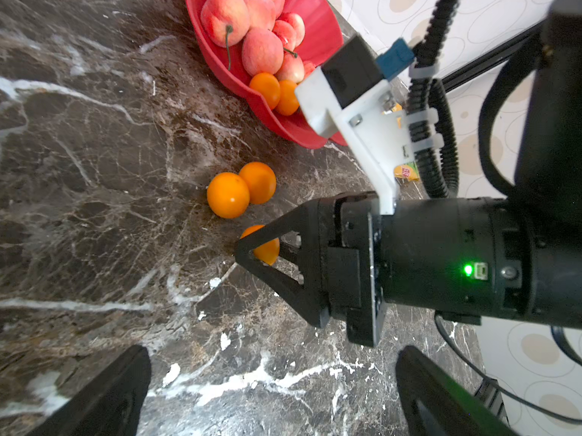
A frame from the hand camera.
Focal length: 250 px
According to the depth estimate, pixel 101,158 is 149 mm from the camera.
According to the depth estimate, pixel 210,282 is 183 mm from the camera.
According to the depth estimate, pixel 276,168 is 266 mm from the camera.
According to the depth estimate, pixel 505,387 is 640 mm from the camera.
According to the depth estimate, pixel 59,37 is 148 mm from the camera.
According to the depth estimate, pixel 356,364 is 281 mm from the camera.
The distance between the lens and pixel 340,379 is 259 mm.
